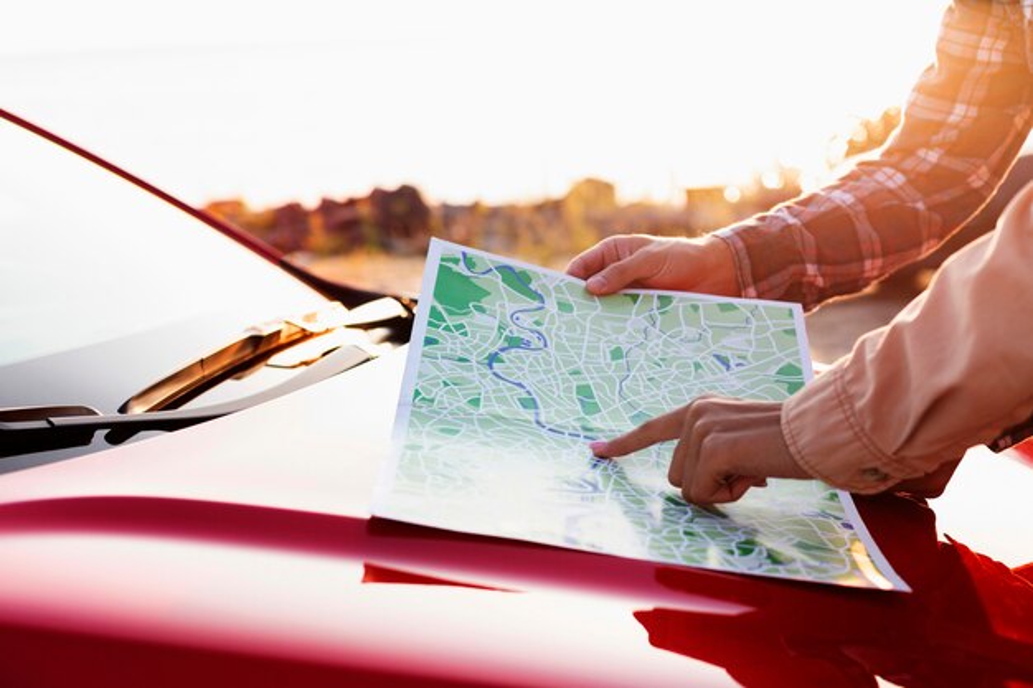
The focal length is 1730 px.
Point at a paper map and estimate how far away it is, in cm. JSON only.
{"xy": [586, 388], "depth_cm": 154.8}
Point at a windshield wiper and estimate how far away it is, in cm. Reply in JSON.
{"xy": [258, 350], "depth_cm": 171.2}
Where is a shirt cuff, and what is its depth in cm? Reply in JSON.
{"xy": [834, 438], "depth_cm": 129.7}
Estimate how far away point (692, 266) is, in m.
1.755
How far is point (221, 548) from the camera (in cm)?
129.1
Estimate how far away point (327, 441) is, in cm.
147.1
